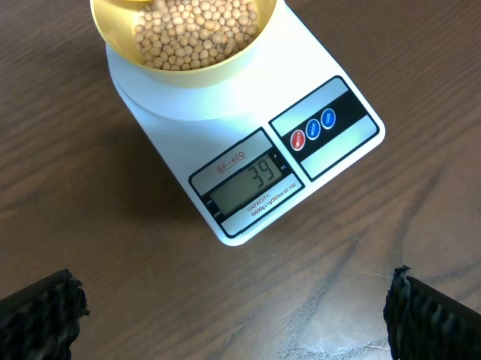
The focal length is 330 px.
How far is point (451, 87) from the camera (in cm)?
26.6
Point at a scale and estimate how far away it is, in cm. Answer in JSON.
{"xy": [258, 135], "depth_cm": 24.3}
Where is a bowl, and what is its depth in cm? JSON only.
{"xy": [121, 24], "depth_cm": 21.5}
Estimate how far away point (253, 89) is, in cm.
24.2
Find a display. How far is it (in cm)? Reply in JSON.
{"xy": [251, 181], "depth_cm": 24.0}
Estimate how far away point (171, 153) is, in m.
0.242
